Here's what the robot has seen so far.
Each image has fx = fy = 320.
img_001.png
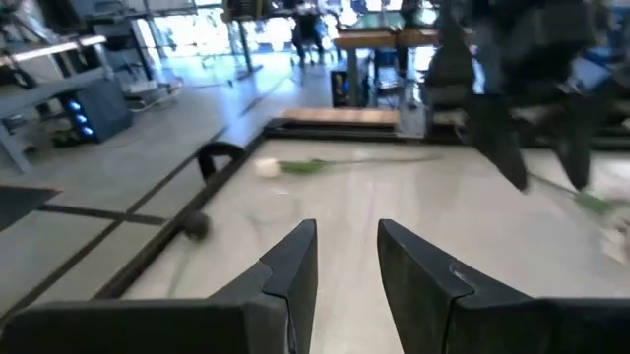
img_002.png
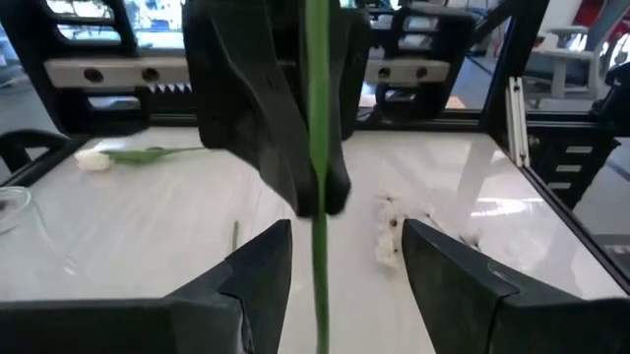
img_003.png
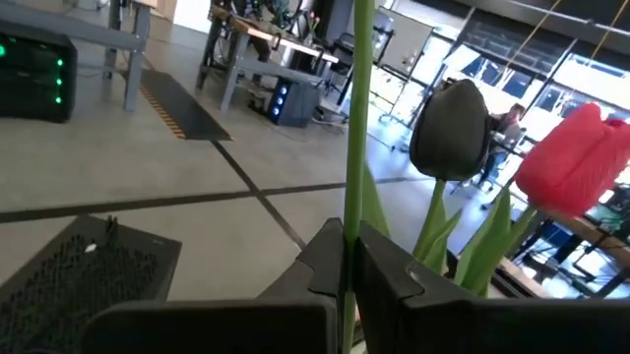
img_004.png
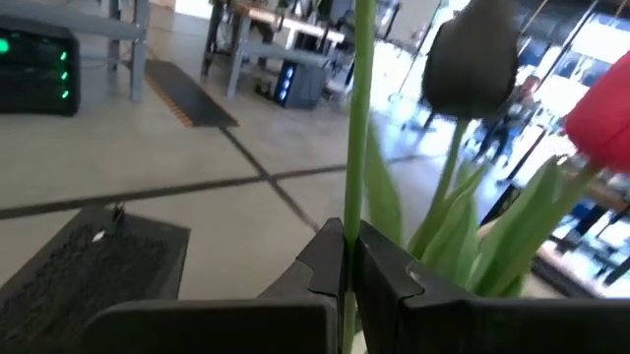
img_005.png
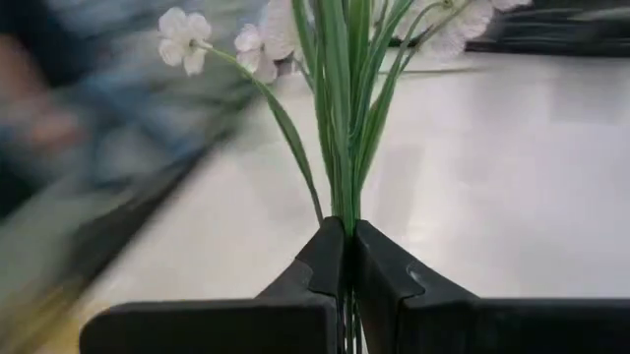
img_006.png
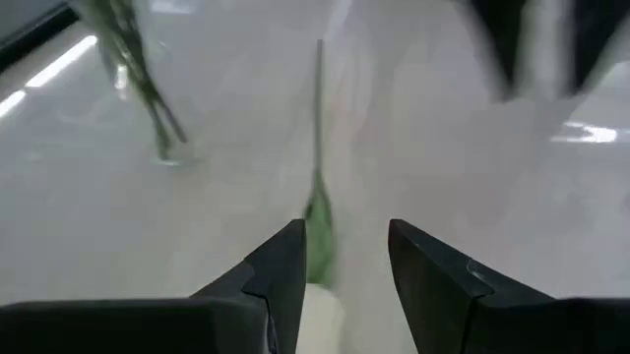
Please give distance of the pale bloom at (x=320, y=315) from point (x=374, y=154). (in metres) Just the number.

0.14

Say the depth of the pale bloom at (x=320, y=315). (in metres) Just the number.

0.18

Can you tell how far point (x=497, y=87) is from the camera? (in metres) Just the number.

0.32

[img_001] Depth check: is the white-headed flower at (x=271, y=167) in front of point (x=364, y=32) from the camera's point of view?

yes

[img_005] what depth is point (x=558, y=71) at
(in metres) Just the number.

0.48

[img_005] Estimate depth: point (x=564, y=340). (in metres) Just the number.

0.04

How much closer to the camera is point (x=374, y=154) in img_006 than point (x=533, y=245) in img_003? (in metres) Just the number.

2.34

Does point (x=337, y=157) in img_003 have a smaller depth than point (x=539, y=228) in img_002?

no

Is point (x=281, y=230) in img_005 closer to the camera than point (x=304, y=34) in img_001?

yes

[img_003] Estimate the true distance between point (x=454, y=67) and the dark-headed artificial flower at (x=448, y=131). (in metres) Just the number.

5.00

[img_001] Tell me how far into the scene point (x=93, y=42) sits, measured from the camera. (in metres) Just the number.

2.90

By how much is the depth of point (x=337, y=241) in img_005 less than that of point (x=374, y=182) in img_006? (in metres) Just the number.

0.16

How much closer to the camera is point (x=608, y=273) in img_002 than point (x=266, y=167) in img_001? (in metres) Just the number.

0.21

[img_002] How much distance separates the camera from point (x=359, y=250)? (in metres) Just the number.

0.36

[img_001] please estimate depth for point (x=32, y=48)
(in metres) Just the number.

2.46

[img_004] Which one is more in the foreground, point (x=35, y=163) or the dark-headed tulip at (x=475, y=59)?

dark-headed tulip at (x=475, y=59)

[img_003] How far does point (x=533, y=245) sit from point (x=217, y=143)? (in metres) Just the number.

2.69

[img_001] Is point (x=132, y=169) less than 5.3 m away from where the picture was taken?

yes

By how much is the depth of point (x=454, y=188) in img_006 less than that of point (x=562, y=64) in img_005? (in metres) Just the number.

0.24

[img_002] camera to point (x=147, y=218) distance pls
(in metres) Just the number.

0.39

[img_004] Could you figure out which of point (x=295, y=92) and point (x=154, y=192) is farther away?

point (x=295, y=92)

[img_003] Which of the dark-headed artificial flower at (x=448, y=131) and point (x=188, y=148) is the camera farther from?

point (x=188, y=148)

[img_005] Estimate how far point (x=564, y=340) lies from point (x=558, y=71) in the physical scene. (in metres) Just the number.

0.59

